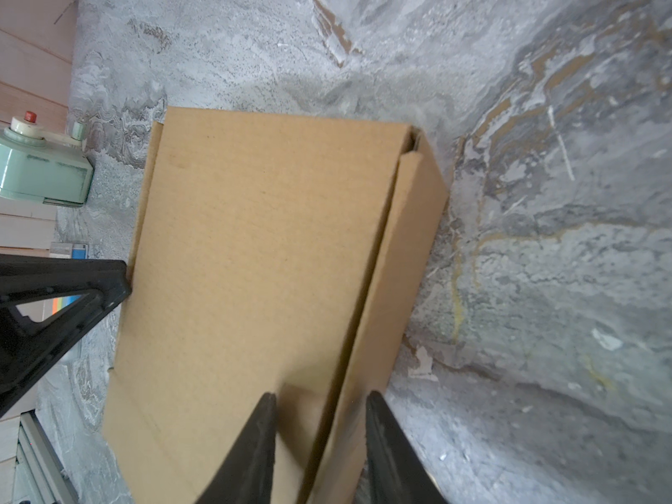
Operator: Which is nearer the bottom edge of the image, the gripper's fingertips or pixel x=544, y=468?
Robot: Pixel x=544, y=468 is closer to the bottom edge than the gripper's fingertips.
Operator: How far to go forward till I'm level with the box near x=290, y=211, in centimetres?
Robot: I'd say 3.4 centimetres.
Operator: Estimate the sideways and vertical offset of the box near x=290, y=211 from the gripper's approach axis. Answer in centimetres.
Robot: Shift 0.9 centimetres left and 5.3 centimetres up.
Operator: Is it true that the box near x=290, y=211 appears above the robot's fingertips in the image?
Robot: Yes.
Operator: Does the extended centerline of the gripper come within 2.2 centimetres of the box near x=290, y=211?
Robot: No
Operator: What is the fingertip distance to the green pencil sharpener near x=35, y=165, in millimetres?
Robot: Distance is 415 millimetres.
